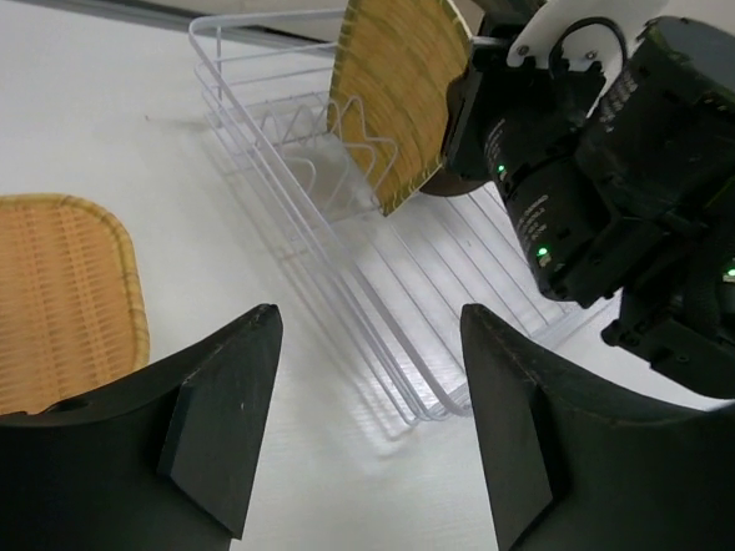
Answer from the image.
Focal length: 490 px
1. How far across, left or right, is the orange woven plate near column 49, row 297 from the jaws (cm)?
24.5 cm left, approximately.
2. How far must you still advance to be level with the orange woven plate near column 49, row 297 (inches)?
Close to 4.9 in.
